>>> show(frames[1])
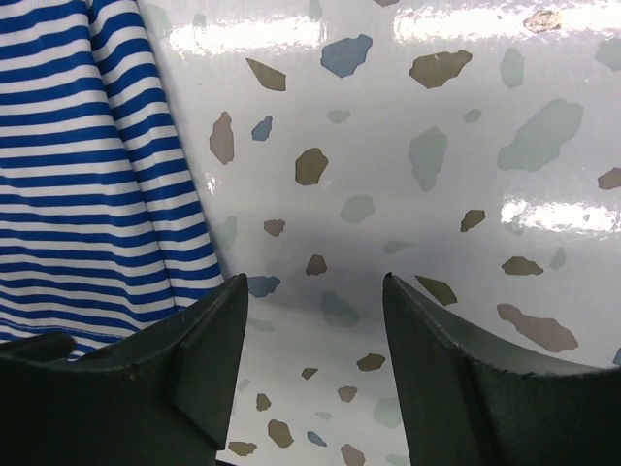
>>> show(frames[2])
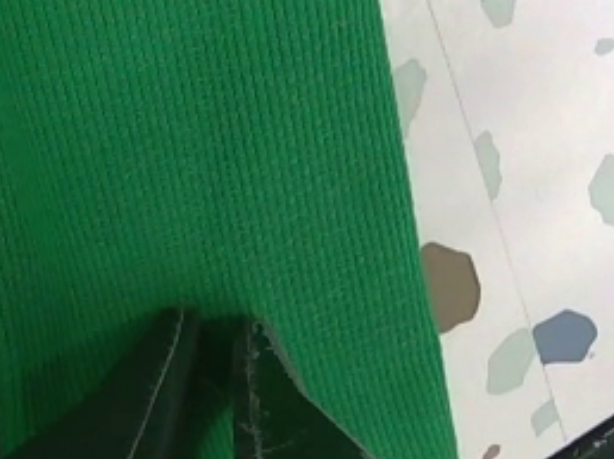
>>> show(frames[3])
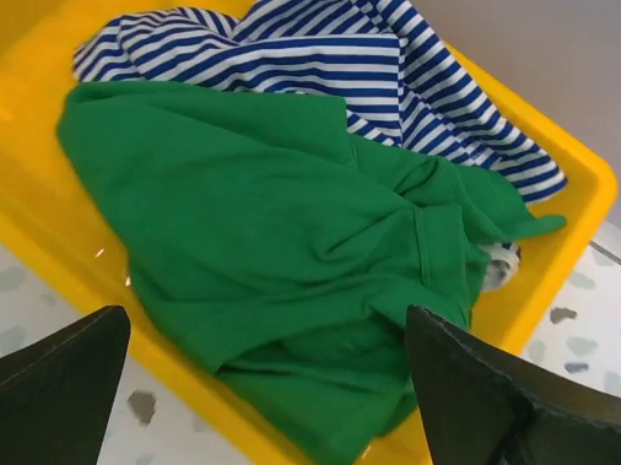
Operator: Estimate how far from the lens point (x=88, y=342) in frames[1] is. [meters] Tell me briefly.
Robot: Estimated at 0.22 metres.
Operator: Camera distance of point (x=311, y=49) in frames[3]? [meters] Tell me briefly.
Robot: Estimated at 0.26 metres.
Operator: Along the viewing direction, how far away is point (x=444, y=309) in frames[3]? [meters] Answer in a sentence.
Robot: I'd say 0.25 metres.
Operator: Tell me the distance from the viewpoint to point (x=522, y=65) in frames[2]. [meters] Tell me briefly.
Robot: Maybe 0.16 metres.
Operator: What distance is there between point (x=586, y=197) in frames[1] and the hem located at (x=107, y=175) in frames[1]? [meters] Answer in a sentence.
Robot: It's about 0.19 metres.
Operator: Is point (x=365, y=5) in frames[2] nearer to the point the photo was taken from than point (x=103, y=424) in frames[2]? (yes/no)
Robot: no
